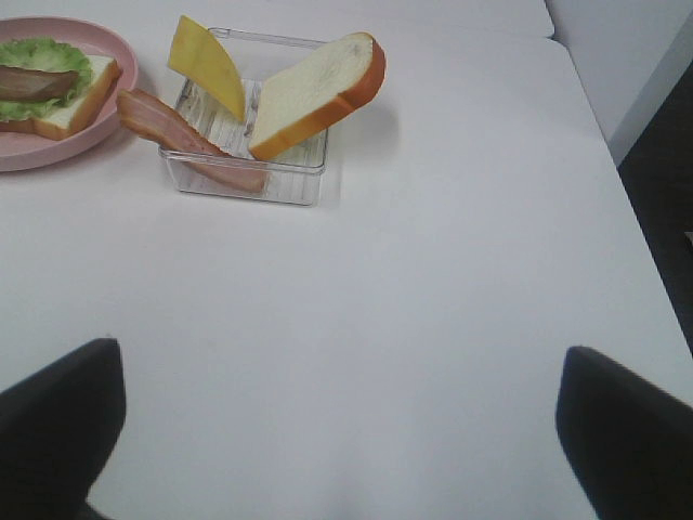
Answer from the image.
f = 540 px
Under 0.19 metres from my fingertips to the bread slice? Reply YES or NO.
NO
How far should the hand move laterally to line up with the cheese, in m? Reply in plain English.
Best guess: 0.115 metres left.
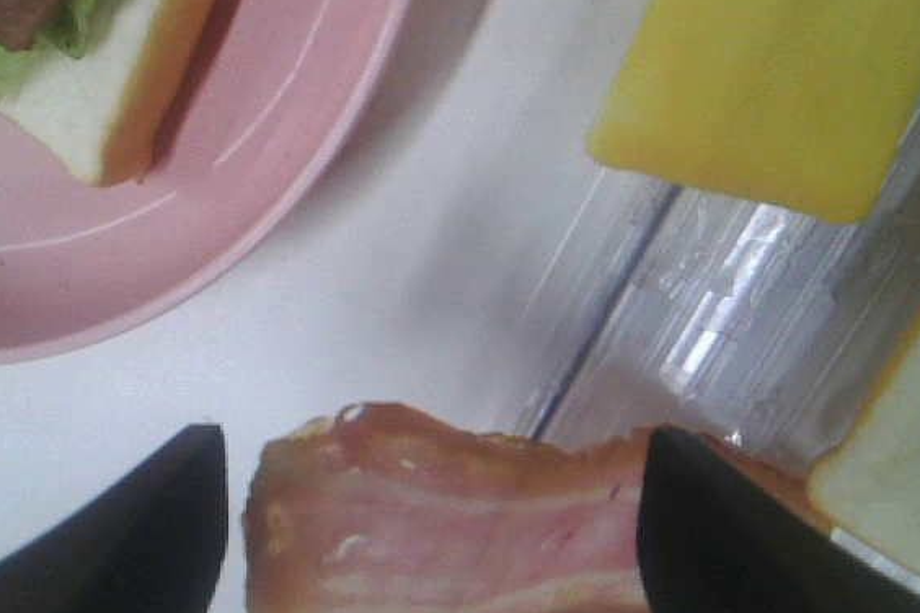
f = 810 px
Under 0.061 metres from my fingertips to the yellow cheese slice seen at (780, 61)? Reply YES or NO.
NO
